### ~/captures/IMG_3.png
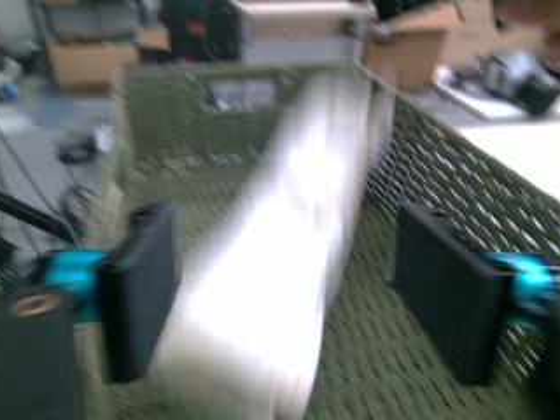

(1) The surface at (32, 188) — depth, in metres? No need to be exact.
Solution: About 1.5 meters.
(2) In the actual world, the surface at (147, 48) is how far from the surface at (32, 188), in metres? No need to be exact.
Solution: I get 1.2 meters.
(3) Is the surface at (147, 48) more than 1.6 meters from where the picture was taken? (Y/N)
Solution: Y
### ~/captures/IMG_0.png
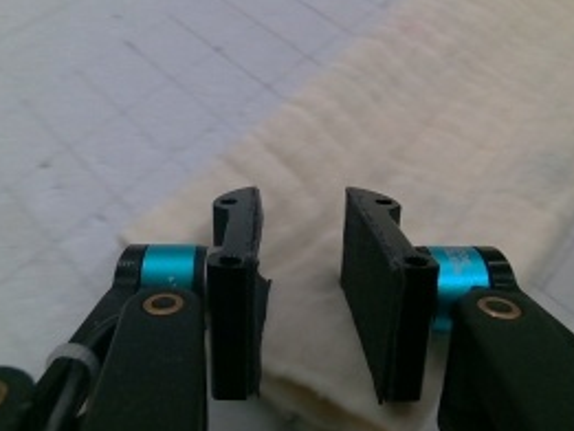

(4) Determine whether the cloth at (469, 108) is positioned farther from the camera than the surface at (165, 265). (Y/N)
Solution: Y
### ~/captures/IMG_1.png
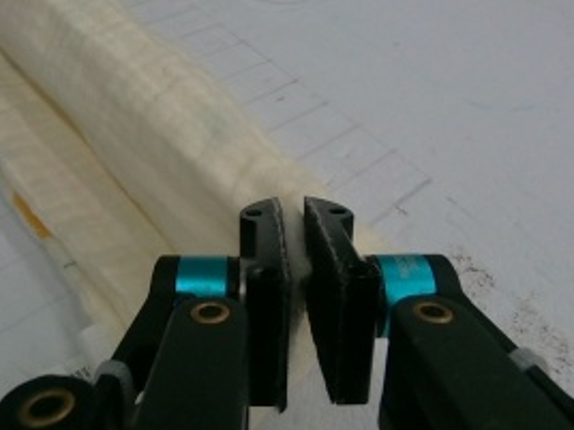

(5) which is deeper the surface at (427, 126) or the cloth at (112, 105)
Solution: The surface at (427, 126), it's more distant.
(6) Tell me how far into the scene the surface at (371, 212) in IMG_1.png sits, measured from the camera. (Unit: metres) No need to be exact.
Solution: Its depth is about 0.2 meters.
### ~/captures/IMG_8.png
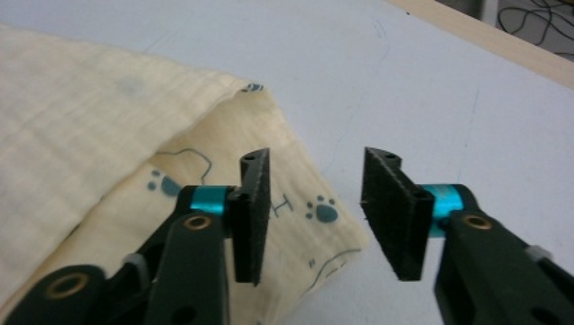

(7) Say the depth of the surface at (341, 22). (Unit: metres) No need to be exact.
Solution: 0.2 meters, roughly.
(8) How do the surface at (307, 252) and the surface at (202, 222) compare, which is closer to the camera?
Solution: Pretty sure it's the surface at (202, 222).
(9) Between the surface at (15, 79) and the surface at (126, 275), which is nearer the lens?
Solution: The surface at (126, 275), it seems.
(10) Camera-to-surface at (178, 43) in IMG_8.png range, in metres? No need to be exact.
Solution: Maybe 0.2 meters.
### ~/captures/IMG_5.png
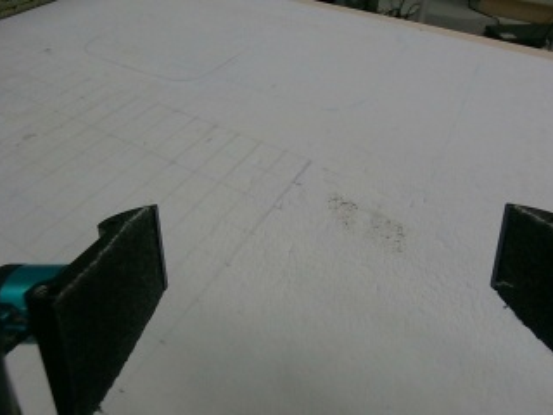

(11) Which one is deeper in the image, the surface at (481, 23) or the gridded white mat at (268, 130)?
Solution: The surface at (481, 23) is farther.
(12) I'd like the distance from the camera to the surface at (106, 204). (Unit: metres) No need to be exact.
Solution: Roughly 0.2 meters.
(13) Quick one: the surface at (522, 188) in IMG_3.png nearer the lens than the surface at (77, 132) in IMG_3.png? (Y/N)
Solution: Y
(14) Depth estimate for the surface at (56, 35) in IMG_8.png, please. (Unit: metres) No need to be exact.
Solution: It's about 0.2 meters away.
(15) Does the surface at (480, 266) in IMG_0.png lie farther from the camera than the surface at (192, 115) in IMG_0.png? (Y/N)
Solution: N
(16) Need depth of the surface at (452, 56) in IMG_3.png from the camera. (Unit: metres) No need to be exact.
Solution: Estimated at 2.9 meters.
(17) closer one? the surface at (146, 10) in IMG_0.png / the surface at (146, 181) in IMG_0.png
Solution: The surface at (146, 181) in IMG_0.png is in front.
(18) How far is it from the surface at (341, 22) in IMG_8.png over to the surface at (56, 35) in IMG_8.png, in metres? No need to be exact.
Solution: About 0.2 meters.
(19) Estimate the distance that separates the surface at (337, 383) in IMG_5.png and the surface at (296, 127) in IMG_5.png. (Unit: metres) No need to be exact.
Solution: ~0.2 meters
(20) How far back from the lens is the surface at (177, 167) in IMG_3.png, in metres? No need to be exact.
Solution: Around 0.4 meters.
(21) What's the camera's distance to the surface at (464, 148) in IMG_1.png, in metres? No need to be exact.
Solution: About 0.2 meters.
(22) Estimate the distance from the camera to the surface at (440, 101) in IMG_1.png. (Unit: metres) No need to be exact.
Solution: That's 0.2 meters.
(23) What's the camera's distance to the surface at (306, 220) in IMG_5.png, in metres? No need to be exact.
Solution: Roughly 0.2 meters.
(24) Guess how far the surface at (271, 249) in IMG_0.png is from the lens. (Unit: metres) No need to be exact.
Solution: Estimated at 0.1 meters.
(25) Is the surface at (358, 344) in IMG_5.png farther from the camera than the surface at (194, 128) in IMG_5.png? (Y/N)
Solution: N
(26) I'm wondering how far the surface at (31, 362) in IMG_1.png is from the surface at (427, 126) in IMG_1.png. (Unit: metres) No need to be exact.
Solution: Approximately 0.2 meters.
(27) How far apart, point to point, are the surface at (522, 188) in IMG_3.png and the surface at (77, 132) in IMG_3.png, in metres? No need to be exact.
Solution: Straight line: 2.1 meters.
